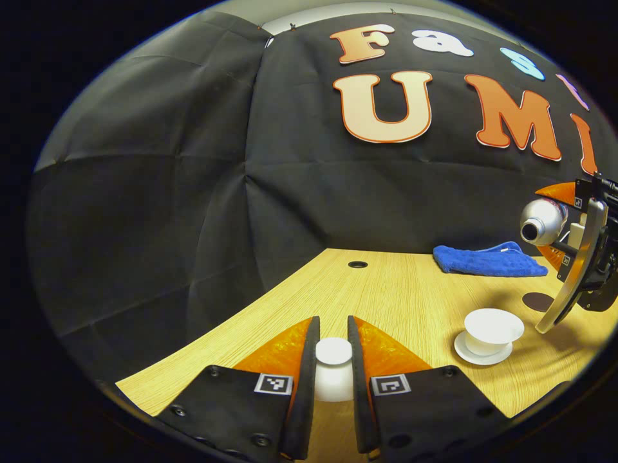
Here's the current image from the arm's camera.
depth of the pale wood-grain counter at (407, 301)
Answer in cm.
34.1 centimetres
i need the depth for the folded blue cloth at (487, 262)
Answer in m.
0.397 metres
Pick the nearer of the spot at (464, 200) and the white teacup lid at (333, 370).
the white teacup lid at (333, 370)
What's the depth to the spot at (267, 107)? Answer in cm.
60.9 centimetres
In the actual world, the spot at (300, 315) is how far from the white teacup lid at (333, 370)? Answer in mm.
242 millimetres
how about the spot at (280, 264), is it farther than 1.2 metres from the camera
no
